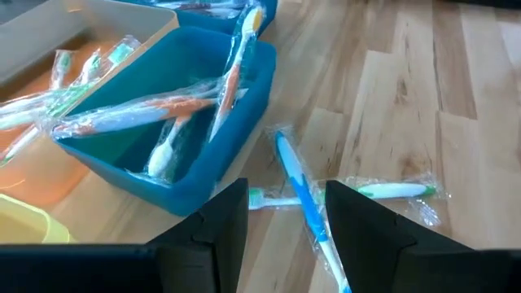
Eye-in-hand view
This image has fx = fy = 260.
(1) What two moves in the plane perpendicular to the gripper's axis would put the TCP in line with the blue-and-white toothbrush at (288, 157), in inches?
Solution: right by 0.6 inches, down by 1.5 inches
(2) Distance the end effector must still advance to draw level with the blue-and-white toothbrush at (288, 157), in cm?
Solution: about 13.8 centimetres
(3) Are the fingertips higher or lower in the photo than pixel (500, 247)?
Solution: higher
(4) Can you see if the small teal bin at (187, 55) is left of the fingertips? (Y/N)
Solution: Y
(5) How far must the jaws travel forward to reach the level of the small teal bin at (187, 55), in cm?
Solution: about 23.5 centimetres
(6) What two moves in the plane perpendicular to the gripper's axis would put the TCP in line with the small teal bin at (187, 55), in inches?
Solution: left by 3.9 inches, up by 2.1 inches
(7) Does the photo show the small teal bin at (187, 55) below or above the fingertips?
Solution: above
